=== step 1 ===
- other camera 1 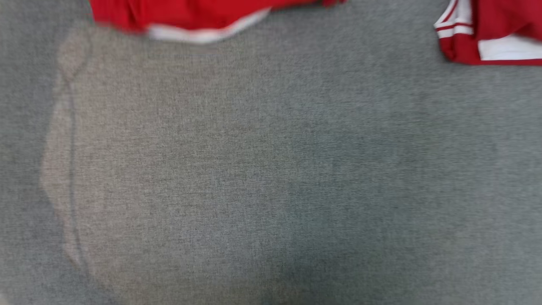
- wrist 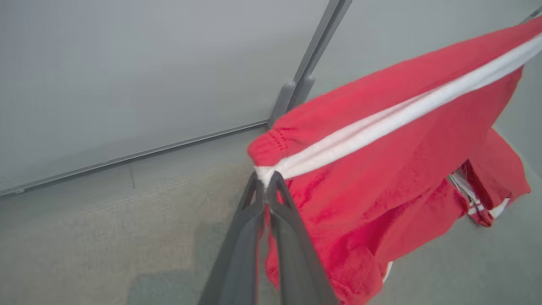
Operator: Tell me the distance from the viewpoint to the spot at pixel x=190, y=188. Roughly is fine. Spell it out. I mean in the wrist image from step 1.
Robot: Twenty-eight centimetres
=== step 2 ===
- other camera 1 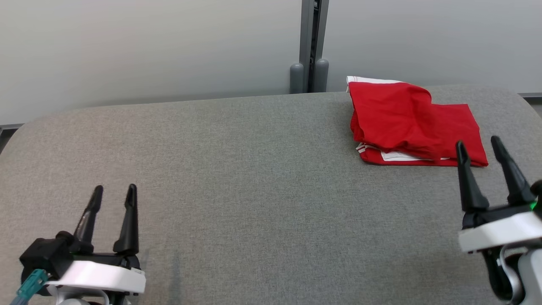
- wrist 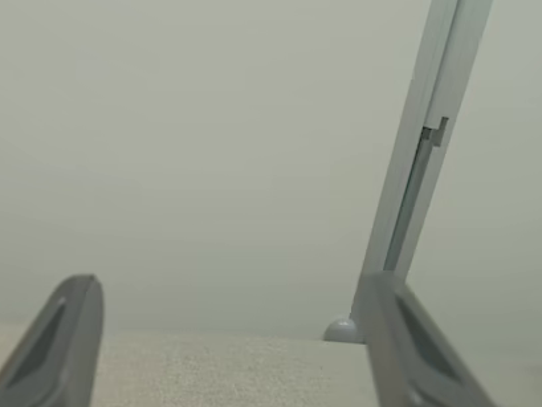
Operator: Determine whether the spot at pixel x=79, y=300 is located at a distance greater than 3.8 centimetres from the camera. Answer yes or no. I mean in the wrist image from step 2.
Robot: Yes
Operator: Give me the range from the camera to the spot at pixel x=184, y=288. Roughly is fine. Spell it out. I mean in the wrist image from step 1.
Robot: Twenty-one centimetres
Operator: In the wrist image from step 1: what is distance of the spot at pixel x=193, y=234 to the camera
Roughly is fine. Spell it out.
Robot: Twenty-four centimetres
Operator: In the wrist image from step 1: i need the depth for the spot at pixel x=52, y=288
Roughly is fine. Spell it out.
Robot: Nineteen centimetres
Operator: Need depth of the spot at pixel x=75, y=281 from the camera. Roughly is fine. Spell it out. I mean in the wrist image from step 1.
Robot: Nineteen centimetres
